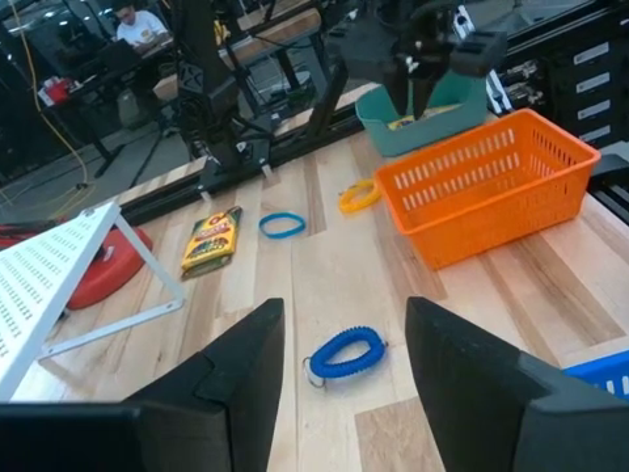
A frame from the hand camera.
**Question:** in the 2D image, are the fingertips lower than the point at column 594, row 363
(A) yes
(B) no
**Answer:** B

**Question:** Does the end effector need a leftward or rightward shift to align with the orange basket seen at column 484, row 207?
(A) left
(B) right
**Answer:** B

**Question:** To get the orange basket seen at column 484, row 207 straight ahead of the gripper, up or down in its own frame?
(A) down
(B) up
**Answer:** A

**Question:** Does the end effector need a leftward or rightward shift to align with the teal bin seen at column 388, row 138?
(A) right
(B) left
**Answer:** A

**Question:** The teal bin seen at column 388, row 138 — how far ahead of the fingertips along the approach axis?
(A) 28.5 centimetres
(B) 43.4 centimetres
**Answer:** B

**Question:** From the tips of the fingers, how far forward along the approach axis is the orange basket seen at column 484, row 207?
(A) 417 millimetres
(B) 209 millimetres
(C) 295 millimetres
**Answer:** B

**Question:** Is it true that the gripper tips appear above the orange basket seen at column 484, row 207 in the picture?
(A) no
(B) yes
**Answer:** A

